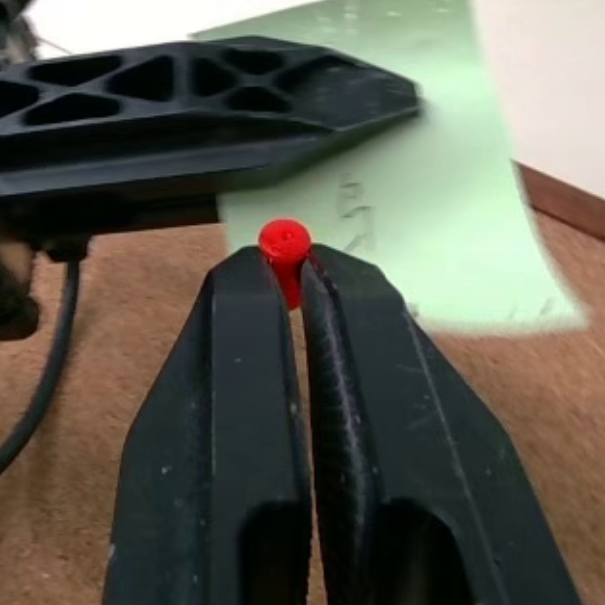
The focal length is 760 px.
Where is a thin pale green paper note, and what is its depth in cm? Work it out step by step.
Pixel: (422, 201)
Opposite edges: (225, 224), (510, 147)
Apparent size = sqrt((510 - 225)**2 + (224 - 147)**2) = 295 px
Physical size ~ 5.2 cm
Distance from the camera = focal length * physical size / apparent size = 760 * 5.2 / 295 = 13.4 cm
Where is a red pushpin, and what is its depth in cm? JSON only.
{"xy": [282, 239], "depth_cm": 10.3}
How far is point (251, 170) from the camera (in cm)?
13.0
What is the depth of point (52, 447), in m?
0.221
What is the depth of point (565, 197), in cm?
27.0
